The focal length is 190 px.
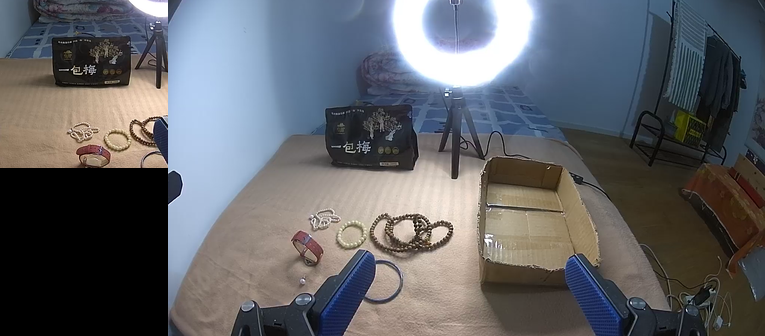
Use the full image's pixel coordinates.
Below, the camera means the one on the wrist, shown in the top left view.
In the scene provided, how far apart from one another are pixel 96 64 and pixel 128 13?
0.880 metres

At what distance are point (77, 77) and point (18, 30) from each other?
635 millimetres

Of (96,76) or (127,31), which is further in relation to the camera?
(127,31)

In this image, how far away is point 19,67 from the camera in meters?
0.687

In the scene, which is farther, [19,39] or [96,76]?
[19,39]

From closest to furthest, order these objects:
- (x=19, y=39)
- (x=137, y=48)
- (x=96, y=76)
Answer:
(x=96, y=76), (x=137, y=48), (x=19, y=39)

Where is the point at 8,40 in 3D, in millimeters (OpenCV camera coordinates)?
(-376, -212, 879)

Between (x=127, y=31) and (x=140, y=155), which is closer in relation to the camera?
(x=140, y=155)

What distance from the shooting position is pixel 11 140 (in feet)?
1.317

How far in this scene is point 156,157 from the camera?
0.355 metres

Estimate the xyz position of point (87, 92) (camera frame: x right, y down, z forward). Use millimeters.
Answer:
(11, 26, 559)

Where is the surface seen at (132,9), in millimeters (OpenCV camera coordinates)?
(355, -524, 1249)

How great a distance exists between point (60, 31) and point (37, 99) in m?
0.677

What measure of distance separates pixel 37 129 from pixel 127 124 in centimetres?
21.5

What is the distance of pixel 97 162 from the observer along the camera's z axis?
0.352m

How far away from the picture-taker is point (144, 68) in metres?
0.669

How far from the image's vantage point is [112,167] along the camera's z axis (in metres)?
0.348

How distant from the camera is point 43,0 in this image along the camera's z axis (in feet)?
3.789

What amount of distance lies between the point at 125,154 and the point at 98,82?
0.261m

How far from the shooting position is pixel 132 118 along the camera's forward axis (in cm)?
45.9

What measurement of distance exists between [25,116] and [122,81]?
301mm

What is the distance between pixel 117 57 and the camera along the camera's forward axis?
553 mm

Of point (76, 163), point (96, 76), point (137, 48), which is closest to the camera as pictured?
point (76, 163)
